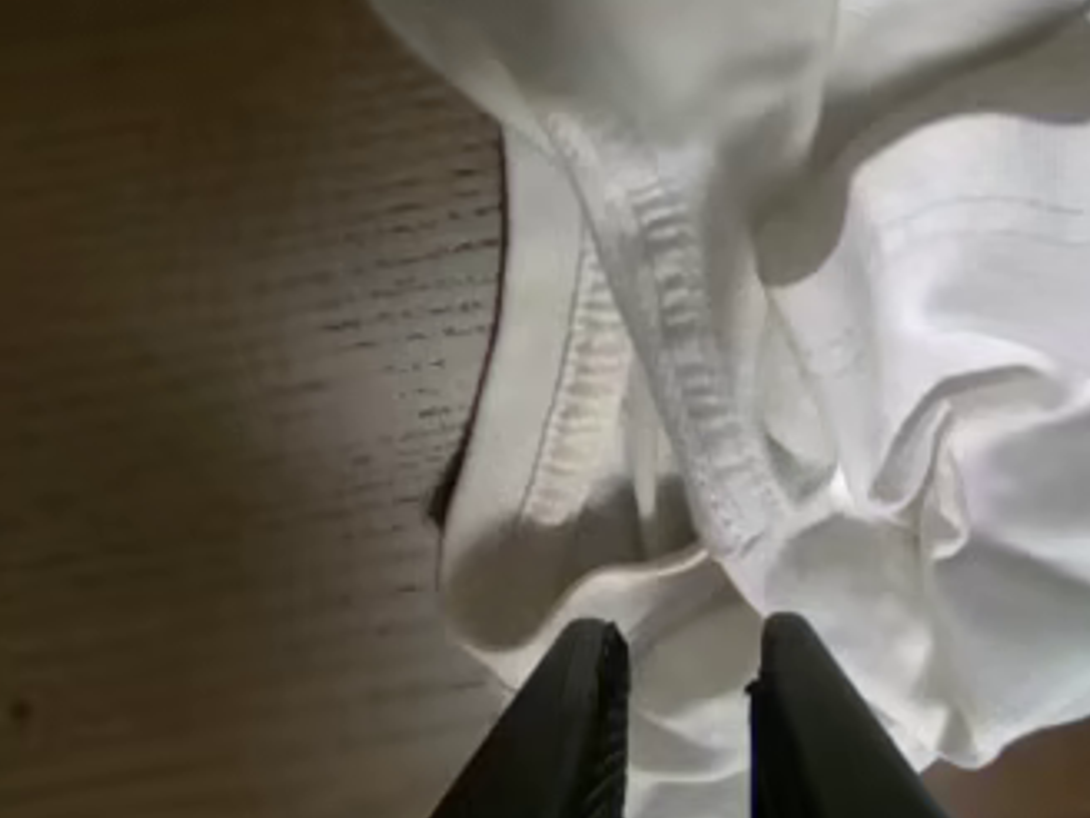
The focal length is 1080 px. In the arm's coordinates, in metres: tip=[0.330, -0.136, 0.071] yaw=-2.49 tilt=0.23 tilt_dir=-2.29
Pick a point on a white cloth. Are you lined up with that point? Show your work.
White cloth: pixel (1081, 48)
Where the gripper would land: (543, 304)
Gap right in the picture ≈ 0.066 m
Gap up in the picture ≈ 0.042 m
Picture right, in the arm's axes = (cos(yaw), sin(yaw)) = (cos(-2.49), sin(-2.49)) = (-0.795, -0.606)
Picture up, in the arm's axes = (-sin(yaw), cos(yaw)) = (0.606, -0.795)
Move = gap right * picture right + gap up * picture up = 0.066 * (-0.795, -0.606) + 0.042 * (0.606, -0.795) = (-0.027, -0.073) m
Goal = tip + move = (0.330, -0.136) + (-0.027, -0.073) = (0.303, -0.209) m
Length of the move = sqrt((-0.027)^2 + (-0.073)^2) = 0.078 m
Lined up (within 0.02 m)? 0.078 >= 0.02, so no
